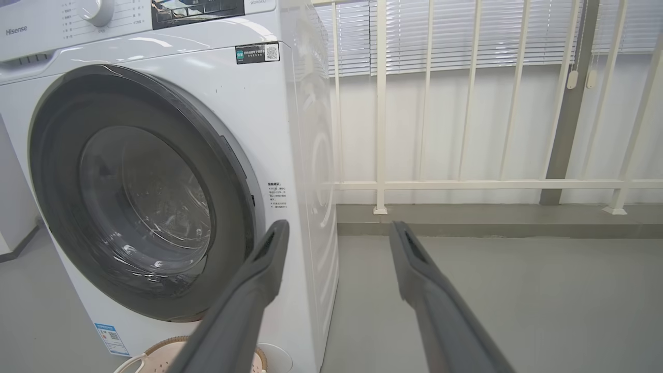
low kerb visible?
Yes
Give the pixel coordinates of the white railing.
<380, 129>
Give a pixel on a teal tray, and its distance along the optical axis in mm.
Not found
